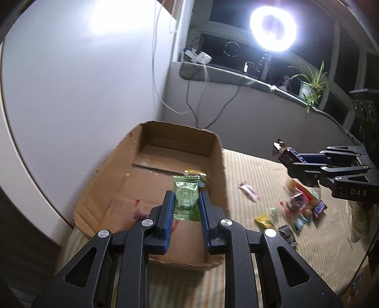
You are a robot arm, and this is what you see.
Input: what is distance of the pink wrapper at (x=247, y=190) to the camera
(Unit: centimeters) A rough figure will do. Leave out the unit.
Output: 27
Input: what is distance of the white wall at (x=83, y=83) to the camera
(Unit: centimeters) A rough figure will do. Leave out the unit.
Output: 15
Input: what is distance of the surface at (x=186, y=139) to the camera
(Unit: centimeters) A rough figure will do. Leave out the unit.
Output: 32
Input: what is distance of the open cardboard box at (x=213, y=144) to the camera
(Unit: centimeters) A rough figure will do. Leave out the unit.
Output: 31
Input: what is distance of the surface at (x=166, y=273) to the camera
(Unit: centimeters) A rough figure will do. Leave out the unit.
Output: 14
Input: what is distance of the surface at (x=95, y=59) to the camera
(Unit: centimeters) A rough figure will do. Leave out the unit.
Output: 15
